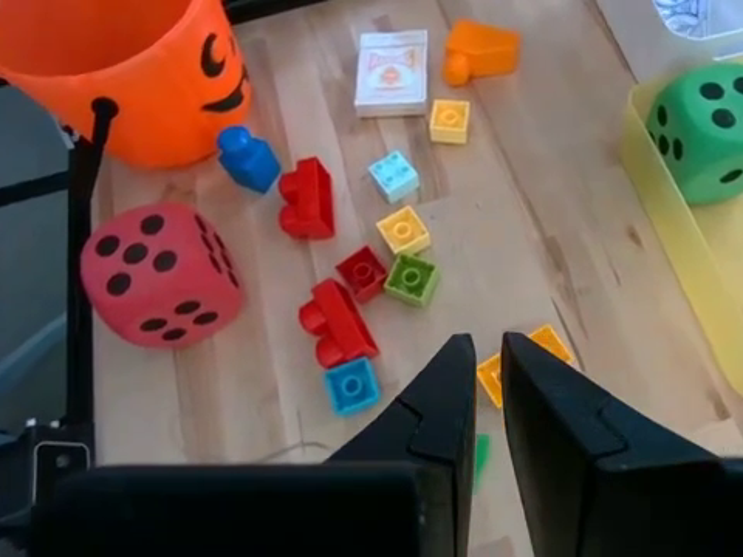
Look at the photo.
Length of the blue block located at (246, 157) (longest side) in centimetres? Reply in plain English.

About 5.8 centimeters, I think.

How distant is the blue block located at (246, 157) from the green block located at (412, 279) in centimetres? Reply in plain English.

Somewhere around 17.0 centimeters.

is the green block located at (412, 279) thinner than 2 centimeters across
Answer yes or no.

No.

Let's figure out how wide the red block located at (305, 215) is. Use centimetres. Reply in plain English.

Close to 4.0 centimeters.

